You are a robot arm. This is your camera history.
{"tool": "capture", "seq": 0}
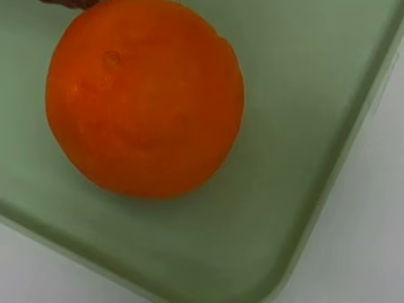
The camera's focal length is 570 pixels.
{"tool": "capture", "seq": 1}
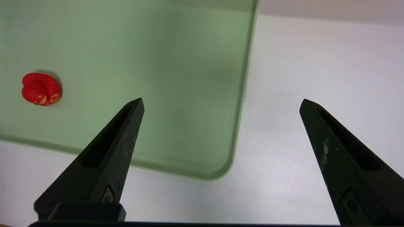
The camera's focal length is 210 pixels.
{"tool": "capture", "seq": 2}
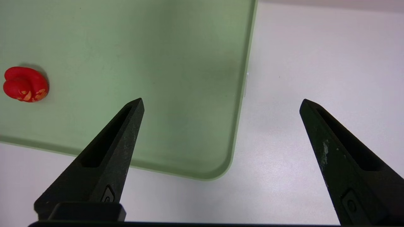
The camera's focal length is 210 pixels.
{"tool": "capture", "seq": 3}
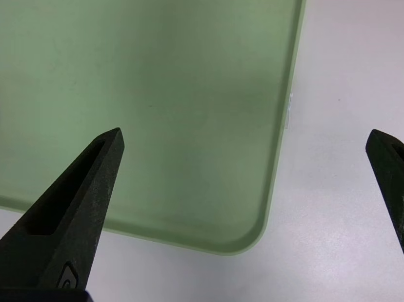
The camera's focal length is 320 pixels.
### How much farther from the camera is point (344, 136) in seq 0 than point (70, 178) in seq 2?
0.186 m

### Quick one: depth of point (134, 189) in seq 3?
Approx. 0.283 m

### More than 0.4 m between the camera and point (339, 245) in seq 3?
Nope

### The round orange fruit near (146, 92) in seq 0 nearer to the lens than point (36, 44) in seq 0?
Yep

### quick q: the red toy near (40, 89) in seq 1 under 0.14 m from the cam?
Nope

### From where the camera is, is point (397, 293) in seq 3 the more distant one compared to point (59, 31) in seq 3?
Nope

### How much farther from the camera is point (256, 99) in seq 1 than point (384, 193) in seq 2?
0.211 m

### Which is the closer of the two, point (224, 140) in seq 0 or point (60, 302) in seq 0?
Point (224, 140) in seq 0

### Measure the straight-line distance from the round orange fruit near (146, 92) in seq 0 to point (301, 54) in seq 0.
Approx. 0.098 m

